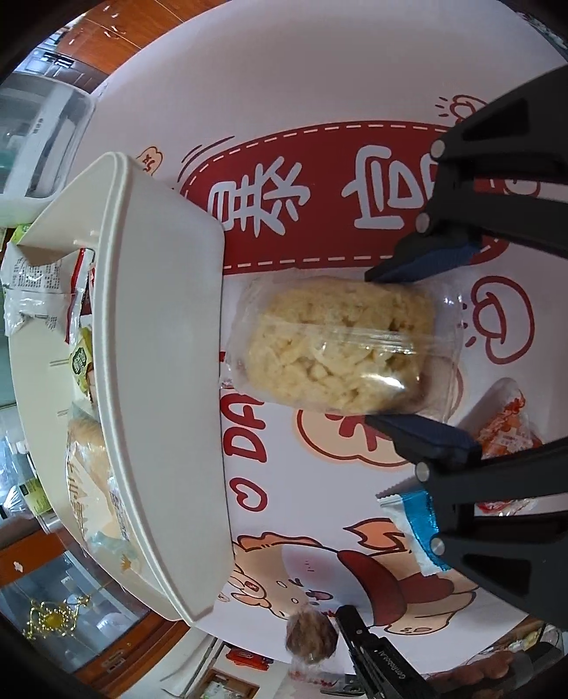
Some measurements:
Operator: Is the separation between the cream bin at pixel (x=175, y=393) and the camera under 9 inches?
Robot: yes
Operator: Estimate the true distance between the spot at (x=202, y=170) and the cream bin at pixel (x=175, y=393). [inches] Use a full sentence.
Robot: distance from the spot at (x=202, y=170) to the cream bin at pixel (x=175, y=393) is roughly 6.0 inches
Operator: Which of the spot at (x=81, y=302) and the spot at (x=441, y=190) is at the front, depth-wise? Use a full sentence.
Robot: Of the spot at (x=81, y=302) and the spot at (x=441, y=190), the camera is closer to the spot at (x=441, y=190).
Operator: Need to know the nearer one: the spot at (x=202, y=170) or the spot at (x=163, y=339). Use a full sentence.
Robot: Between the spot at (x=202, y=170) and the spot at (x=163, y=339), the one that comes first in depth is the spot at (x=163, y=339).
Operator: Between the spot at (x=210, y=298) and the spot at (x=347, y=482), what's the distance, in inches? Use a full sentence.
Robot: The spot at (x=210, y=298) and the spot at (x=347, y=482) sit about 5.2 inches from each other.
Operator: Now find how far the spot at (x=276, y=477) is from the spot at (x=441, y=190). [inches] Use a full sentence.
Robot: The real-world distance between the spot at (x=441, y=190) and the spot at (x=276, y=477) is approximately 6.8 inches.
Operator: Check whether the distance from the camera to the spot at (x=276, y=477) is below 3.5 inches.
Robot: no
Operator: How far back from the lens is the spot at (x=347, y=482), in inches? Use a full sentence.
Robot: The distance between the camera and the spot at (x=347, y=482) comes out to 5.6 inches.
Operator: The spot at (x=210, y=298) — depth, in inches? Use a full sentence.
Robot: By my estimate, the spot at (x=210, y=298) is 5.5 inches from the camera.
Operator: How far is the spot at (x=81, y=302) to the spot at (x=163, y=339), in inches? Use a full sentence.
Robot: The distance from the spot at (x=81, y=302) to the spot at (x=163, y=339) is 7.1 inches.
